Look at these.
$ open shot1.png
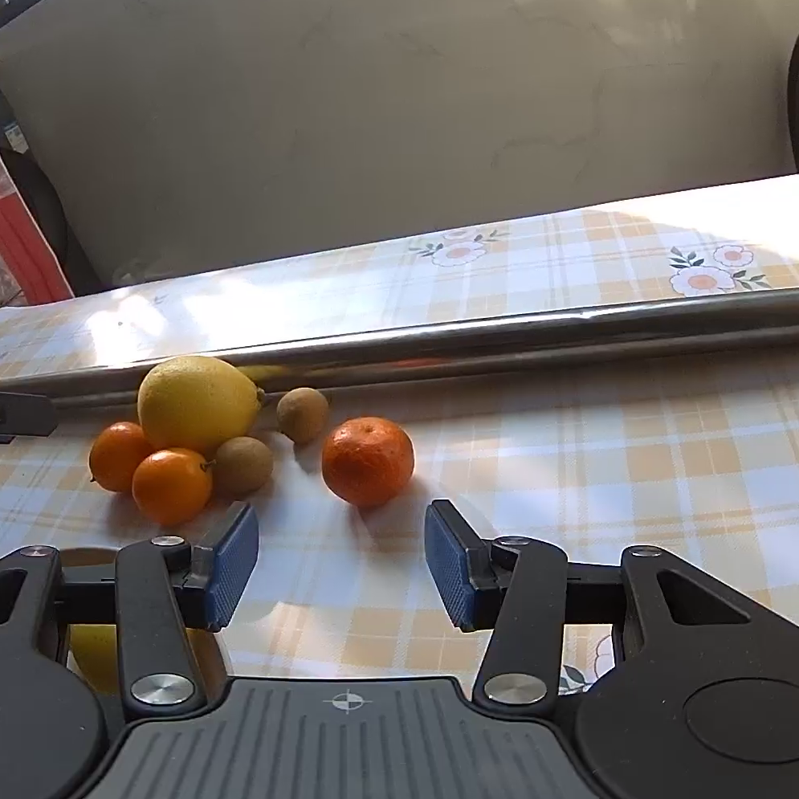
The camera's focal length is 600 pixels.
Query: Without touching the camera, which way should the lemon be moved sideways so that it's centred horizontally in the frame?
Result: right
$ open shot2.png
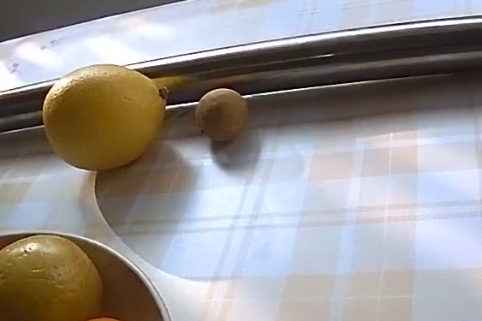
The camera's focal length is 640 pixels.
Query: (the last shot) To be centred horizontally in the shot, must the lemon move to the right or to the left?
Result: right
